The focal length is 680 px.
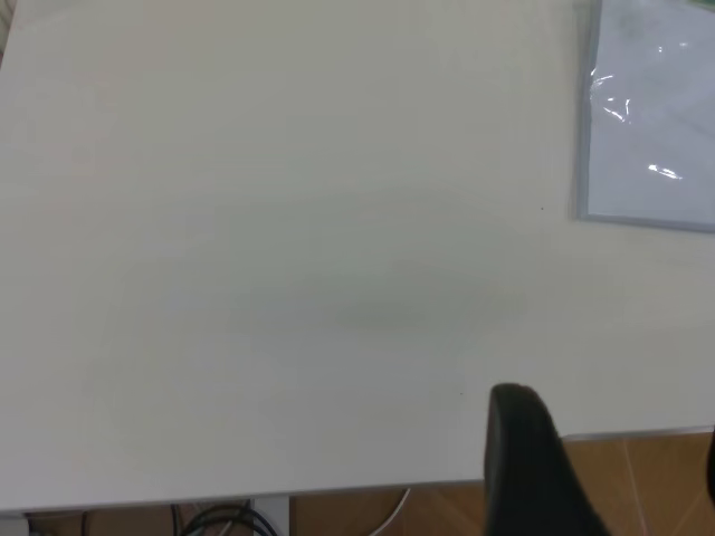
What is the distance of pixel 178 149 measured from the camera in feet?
1.857

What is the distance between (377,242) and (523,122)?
163 millimetres

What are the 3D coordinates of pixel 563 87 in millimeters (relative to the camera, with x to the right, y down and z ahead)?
(166, -159, 578)

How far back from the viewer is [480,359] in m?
0.491

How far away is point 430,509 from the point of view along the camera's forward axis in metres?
1.256

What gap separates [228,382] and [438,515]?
2.870 ft

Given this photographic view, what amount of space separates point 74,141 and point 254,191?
6.30 inches

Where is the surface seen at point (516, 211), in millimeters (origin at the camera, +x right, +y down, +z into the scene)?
(119, -51, 537)

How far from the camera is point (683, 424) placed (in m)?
0.468

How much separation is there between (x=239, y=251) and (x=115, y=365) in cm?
12.2

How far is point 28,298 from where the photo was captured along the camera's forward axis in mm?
519

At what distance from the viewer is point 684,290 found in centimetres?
50.7

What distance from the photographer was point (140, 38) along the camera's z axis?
24.09 inches

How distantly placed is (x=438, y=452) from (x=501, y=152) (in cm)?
24.7

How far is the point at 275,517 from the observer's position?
45.60 inches

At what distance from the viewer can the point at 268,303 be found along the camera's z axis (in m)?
0.513

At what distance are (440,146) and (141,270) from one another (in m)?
0.257

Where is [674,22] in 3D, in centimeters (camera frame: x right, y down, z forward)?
(26.7, -21.9, 59.7)
